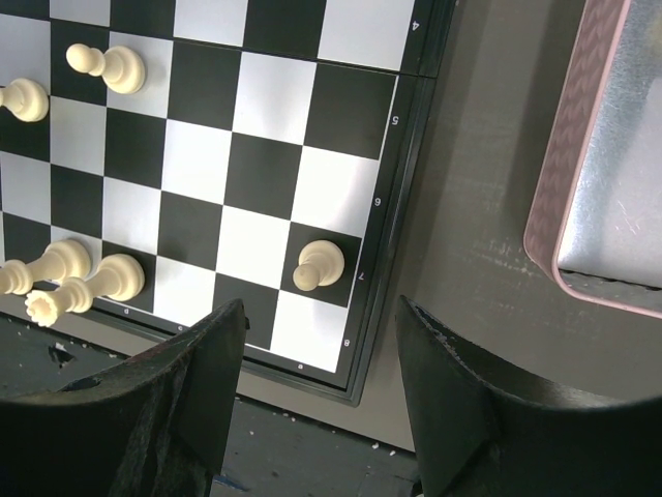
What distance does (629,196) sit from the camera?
0.17m

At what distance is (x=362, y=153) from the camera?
0.582ft

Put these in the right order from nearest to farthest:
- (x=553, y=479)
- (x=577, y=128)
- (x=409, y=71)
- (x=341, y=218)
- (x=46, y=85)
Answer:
(x=553, y=479)
(x=577, y=128)
(x=409, y=71)
(x=341, y=218)
(x=46, y=85)

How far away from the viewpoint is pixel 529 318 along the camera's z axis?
0.20 metres

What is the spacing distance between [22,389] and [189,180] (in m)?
0.23

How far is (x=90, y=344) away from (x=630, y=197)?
1.042 feet

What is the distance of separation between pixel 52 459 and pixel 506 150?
0.619 ft

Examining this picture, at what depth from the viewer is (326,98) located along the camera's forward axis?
176 millimetres

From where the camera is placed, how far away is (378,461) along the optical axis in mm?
233

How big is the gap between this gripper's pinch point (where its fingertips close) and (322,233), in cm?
5.0

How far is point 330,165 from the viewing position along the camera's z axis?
18.2 centimetres

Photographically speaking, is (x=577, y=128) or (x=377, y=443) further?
(x=377, y=443)

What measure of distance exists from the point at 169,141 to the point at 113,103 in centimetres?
3.6

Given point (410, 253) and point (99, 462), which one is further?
point (410, 253)

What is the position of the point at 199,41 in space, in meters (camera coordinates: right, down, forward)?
(-0.061, -0.096, 0.184)

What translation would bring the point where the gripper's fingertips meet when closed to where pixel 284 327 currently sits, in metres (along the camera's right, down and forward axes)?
(-0.020, 0.018, 0.057)

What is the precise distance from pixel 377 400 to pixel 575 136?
6.36 inches

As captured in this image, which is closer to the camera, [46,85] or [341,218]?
[341,218]

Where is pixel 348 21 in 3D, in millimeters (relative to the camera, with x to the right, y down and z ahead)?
(7, -96, 167)

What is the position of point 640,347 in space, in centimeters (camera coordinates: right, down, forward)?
(14.4, 4.4, 18.5)

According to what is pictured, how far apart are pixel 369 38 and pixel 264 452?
9.31 inches

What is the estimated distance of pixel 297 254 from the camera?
19.5 centimetres

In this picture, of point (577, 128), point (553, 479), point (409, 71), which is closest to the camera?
point (553, 479)

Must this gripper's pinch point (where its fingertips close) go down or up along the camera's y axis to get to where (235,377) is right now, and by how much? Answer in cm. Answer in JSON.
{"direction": "down", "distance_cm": 2.0}

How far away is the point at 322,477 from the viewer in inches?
9.62

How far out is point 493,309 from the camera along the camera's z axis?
199mm

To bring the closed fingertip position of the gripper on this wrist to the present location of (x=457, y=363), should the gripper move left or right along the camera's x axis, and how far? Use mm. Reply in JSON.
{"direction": "right", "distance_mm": 31}
